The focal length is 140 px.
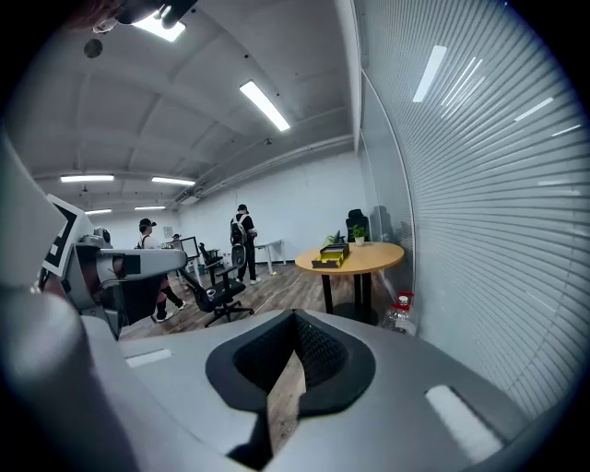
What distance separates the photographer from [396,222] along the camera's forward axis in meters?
1.201

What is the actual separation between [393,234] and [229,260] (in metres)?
4.870

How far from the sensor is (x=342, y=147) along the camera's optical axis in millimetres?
3063

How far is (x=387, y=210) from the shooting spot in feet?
4.757

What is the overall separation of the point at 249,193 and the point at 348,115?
343.7 cm

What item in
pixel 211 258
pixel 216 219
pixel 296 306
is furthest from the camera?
pixel 216 219

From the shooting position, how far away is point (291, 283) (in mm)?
2526

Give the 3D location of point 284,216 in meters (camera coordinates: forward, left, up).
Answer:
(3.920, 0.310, 0.599)

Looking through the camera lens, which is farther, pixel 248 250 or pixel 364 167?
pixel 248 250

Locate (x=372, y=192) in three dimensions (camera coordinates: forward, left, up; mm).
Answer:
(2067, -1279, 744)

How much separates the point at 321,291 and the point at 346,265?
125.9 cm

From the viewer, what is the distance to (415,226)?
2.651 ft

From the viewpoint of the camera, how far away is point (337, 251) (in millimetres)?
1123

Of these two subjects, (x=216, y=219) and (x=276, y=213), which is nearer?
(x=276, y=213)

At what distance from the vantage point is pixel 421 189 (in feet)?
2.117

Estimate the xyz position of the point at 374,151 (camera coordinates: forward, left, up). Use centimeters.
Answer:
(142.1, -97.7, 105.4)

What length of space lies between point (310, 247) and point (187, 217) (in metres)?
6.036

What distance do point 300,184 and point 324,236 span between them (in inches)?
60.09

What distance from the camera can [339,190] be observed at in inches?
128.44

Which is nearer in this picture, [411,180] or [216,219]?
[411,180]

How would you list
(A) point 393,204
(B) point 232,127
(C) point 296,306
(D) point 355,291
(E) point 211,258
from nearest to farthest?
(A) point 393,204 < (D) point 355,291 < (C) point 296,306 < (B) point 232,127 < (E) point 211,258

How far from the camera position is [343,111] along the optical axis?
7.907 feet

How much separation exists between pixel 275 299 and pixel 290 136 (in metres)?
3.832
